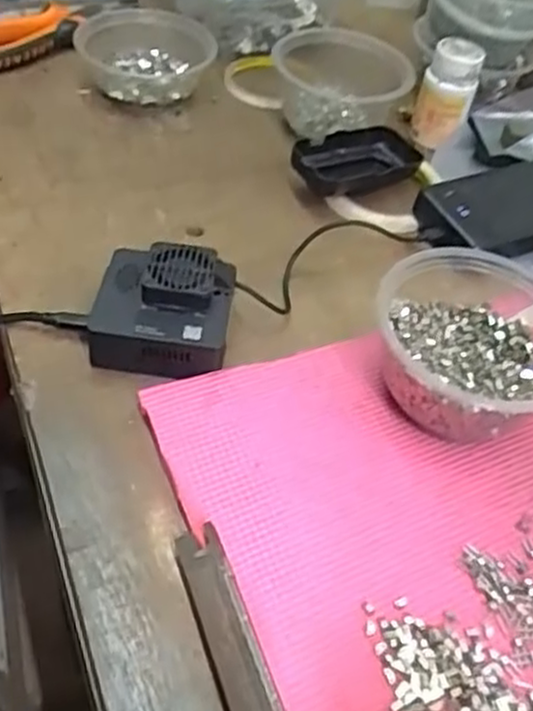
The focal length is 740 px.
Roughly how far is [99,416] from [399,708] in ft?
0.689

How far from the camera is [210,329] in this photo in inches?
16.57

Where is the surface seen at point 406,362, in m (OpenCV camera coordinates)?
(0.074, 0.004, 0.392)

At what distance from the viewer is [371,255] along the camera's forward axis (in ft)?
1.747

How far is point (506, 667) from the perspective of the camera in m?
0.337

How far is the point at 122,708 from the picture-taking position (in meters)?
0.321

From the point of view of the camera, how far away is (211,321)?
0.423 m

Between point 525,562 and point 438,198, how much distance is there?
26.5cm

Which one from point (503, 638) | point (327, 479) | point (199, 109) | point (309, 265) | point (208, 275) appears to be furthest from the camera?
point (199, 109)

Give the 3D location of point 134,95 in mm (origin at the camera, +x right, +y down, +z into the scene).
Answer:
(-106, -210, 590)

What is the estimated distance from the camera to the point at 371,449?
0.408 m

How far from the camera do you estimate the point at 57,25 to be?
2.064 ft

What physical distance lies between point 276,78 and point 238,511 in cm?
40.4

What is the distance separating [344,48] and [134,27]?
0.179m

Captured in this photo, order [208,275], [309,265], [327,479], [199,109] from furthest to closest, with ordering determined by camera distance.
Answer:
[199,109] → [309,265] → [208,275] → [327,479]

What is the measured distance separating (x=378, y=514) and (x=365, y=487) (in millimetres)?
16

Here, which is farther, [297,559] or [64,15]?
[64,15]

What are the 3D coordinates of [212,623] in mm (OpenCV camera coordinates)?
(-23, 117, 332)

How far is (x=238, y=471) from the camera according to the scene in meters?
0.386

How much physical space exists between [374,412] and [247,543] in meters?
0.109

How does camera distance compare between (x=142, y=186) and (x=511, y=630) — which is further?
(x=142, y=186)

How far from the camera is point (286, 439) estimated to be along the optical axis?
1.325 feet

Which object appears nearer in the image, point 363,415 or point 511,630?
point 511,630
